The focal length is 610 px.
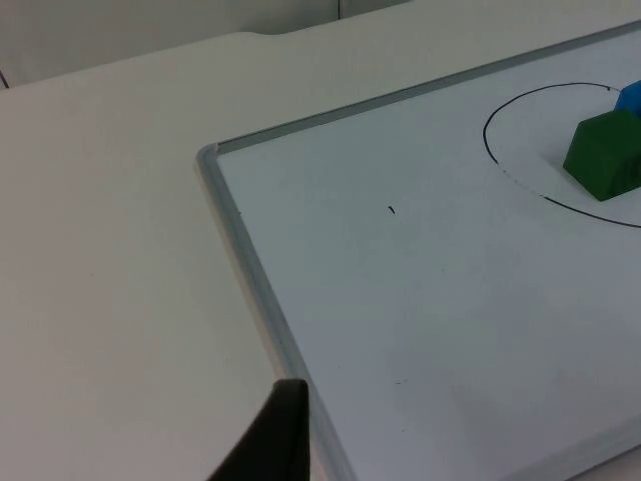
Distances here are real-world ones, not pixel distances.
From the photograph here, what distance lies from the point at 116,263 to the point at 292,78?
28.9 centimetres

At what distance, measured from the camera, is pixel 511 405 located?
40.3 centimetres

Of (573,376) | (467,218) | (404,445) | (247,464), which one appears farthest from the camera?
(467,218)

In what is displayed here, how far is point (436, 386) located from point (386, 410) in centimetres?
3.8

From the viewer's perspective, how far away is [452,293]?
46.4cm

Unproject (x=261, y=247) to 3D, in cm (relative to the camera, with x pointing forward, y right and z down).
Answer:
(50.4, -5.1, -0.4)

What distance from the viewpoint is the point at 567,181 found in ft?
1.758

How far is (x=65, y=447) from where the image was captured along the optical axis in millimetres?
398

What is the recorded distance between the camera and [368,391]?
413mm

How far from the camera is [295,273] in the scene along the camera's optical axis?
1.586 ft

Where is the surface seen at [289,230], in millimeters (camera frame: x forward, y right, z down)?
(514, -29, -17)

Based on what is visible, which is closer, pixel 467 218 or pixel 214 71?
pixel 467 218

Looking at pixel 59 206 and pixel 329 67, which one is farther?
pixel 329 67

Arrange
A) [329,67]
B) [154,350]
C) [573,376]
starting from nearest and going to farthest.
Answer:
1. [573,376]
2. [154,350]
3. [329,67]

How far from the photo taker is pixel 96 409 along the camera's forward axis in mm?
415

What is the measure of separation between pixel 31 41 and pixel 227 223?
338 millimetres

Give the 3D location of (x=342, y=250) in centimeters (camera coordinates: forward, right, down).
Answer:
(49.7, 1.4, -0.1)

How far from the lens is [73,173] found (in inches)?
22.71

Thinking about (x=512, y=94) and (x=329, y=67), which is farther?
(x=329, y=67)

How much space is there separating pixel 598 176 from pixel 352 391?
273mm

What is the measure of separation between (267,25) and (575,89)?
1.203 ft

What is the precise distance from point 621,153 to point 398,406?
26.6 cm

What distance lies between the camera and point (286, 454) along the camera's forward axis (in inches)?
3.48
